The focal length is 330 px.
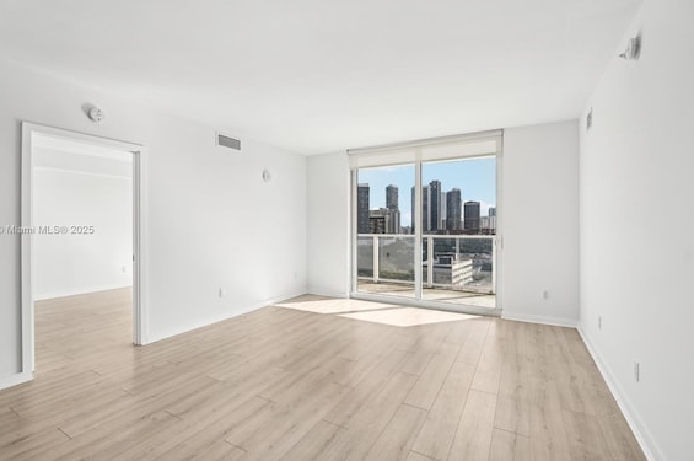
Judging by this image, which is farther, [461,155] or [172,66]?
[461,155]

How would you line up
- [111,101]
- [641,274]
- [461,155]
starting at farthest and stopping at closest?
[461,155]
[111,101]
[641,274]

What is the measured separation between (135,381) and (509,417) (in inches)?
112

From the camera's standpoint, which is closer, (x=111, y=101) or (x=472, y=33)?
(x=472, y=33)

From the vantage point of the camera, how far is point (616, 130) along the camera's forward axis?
2572mm

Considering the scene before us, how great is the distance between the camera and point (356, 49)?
2430 mm

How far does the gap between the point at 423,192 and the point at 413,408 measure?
363 centimetres

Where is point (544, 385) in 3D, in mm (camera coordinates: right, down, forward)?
(1558, 1230, 2707)

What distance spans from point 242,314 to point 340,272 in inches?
73.6

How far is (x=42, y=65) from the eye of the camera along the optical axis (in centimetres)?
251

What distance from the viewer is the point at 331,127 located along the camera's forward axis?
14.3 feet

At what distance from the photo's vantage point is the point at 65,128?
9.17 feet

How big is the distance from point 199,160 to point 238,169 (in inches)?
26.4

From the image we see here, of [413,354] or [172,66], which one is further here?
[413,354]

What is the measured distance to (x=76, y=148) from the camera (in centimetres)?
563

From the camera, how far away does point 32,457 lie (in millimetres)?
1725

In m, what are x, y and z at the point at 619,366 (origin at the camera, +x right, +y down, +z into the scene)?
(1.97, 0.99, 2.50)

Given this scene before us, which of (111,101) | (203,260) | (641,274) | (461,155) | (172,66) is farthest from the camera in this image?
(461,155)

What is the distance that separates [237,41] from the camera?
7.48 ft

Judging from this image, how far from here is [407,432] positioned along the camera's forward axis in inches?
81.0

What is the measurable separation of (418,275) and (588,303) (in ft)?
7.21

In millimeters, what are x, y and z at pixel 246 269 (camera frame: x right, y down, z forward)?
(-1510, 586, 4807)

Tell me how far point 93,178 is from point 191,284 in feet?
14.9
